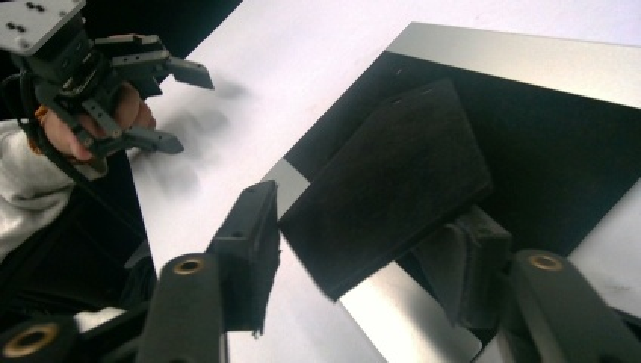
measured depth of pixel (614, 117) - 130 mm
d(pixel (525, 47), pixel (428, 291)) - 138 mm
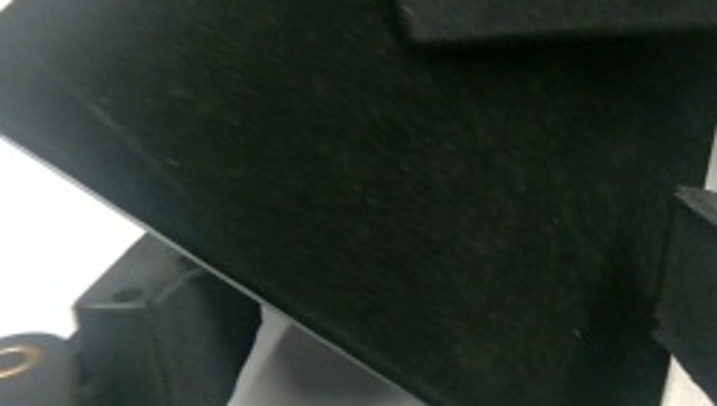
measured depth of pixel (490, 329) - 86 mm
d(pixel (116, 352), pixel (539, 122)) - 69 mm
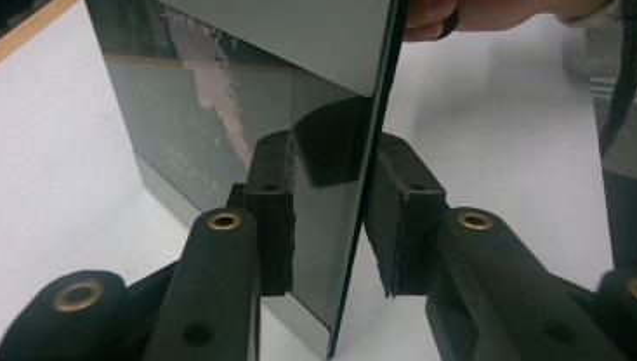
measured depth of pixel (73, 84) - 323 mm
d(pixel (68, 52), pixel (73, 84)) - 61 mm
